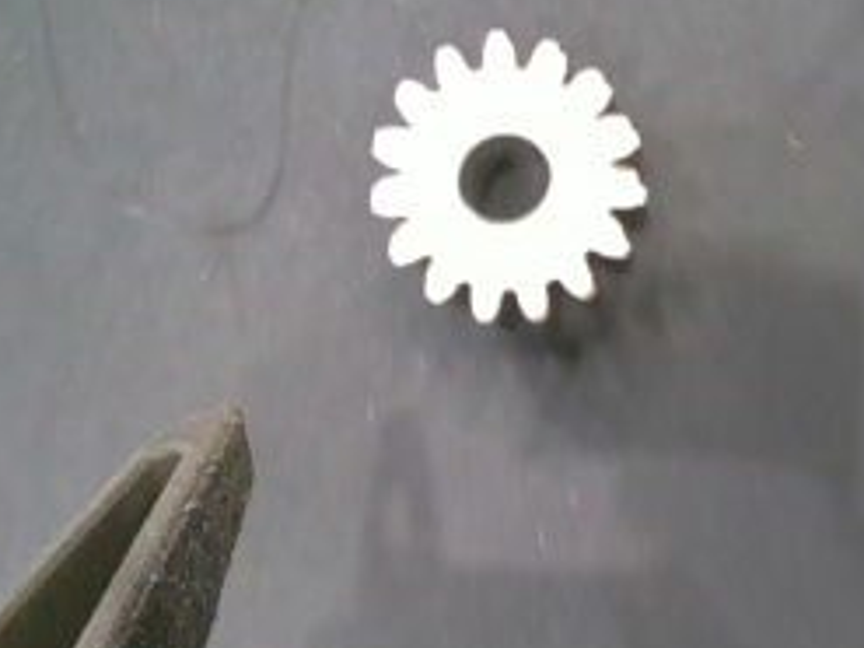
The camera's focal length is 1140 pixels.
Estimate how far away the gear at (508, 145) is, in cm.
17.2
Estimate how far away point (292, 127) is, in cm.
20.0
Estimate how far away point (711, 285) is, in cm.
19.7
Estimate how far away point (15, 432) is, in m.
0.21
